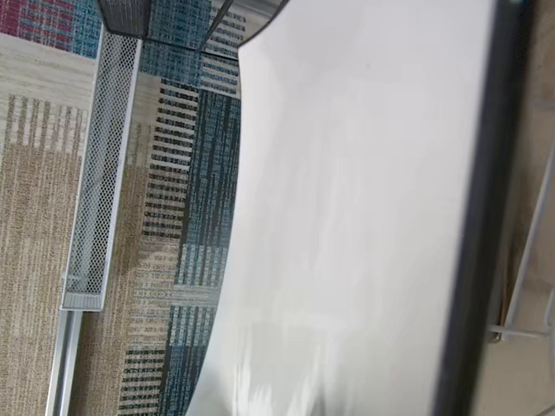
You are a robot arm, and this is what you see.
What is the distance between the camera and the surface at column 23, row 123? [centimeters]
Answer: roughly 65.1cm
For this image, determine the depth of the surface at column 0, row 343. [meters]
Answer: roughly 0.657m
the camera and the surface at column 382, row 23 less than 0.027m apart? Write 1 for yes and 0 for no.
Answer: 0
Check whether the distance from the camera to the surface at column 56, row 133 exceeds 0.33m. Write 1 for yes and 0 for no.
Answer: 1
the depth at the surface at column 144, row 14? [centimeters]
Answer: roughly 50.6cm
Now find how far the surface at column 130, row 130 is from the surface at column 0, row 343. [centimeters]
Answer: roughly 35.3cm
